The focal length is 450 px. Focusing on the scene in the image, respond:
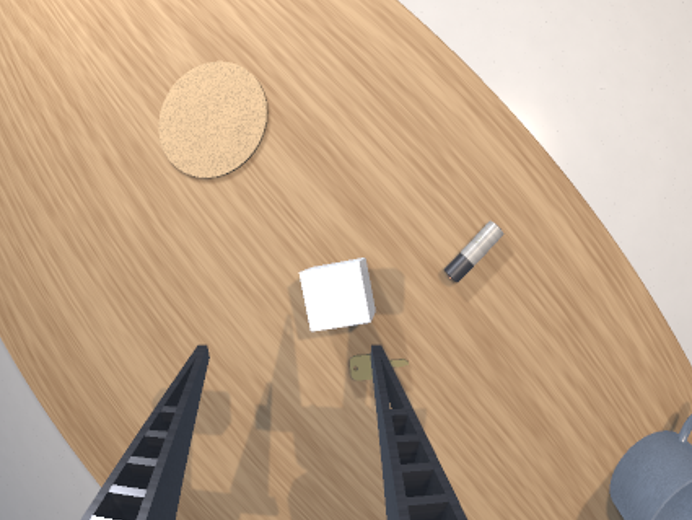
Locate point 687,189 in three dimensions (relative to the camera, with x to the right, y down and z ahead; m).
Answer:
(0.804, -0.154, 0.823)

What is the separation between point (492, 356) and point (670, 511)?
246mm

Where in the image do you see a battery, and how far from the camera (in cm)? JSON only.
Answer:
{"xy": [474, 251], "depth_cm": 30.9}

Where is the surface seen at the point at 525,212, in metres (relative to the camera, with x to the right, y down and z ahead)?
(0.134, -0.034, 0.315)

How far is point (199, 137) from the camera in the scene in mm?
344

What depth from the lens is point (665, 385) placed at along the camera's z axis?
30.4 centimetres

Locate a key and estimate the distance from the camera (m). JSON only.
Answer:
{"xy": [365, 365], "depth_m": 0.338}

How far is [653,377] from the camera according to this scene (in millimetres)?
306

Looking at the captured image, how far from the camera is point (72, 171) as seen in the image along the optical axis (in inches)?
14.63

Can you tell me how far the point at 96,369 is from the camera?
383 mm

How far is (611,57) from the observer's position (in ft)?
2.72

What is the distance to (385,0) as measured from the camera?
1.040 feet

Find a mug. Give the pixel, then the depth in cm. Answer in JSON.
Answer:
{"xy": [663, 476], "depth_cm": 25.3}

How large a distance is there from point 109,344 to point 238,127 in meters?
0.24

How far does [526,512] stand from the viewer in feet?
1.08

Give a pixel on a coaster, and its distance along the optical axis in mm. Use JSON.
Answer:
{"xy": [214, 119], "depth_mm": 341}

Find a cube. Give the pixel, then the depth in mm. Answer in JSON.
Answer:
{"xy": [337, 294], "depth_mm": 298}
